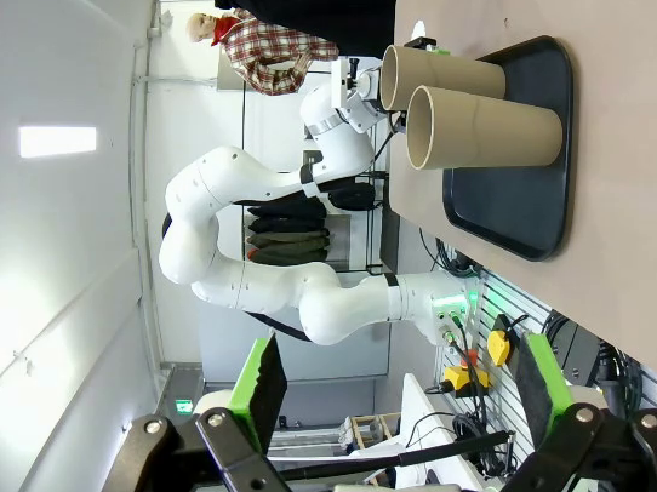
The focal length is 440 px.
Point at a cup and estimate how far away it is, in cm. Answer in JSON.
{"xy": [455, 130], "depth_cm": 40.7}
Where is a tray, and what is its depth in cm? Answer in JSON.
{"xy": [512, 206], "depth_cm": 56.3}
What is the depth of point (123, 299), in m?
3.369
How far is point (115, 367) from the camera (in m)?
3.109
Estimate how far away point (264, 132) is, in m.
4.101
